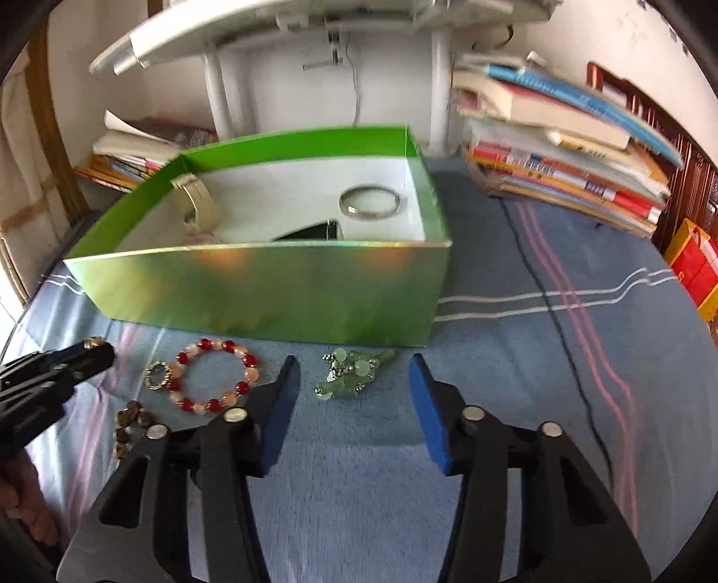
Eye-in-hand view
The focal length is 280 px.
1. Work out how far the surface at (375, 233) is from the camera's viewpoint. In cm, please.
23.6 centimeters.
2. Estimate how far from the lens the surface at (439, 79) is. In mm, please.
295 millimeters.
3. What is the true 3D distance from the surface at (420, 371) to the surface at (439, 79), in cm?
39.9 centimeters.
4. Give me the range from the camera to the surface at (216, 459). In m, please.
0.053 meters.
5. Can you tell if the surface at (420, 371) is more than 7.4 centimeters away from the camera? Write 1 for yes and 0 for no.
1
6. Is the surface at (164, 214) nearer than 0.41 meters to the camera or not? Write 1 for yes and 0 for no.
1
